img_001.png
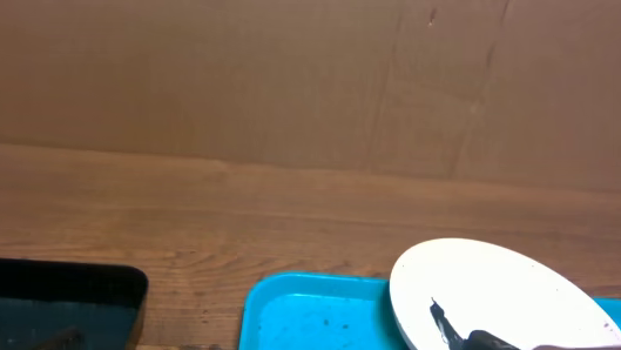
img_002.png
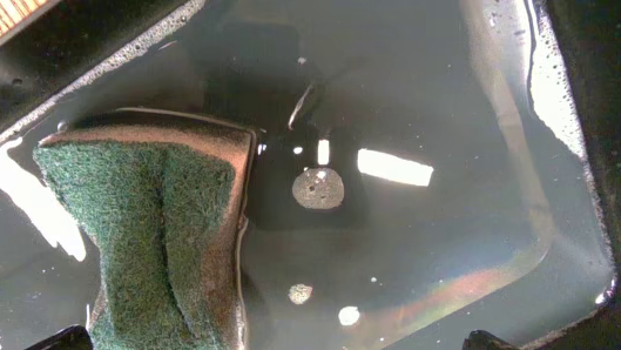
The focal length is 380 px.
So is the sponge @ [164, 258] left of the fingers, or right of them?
left

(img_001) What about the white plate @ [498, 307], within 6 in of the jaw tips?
no

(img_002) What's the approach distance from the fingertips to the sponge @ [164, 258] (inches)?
0.6

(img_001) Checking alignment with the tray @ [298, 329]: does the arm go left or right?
right

